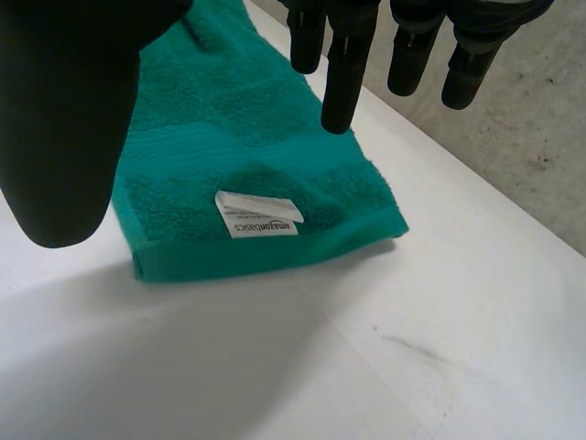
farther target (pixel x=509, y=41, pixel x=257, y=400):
pixel x=509, y=41
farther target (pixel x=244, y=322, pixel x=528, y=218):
pixel x=528, y=218
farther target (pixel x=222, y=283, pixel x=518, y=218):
pixel x=518, y=218
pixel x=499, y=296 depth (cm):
28.8
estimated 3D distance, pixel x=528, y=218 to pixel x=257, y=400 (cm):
56.9
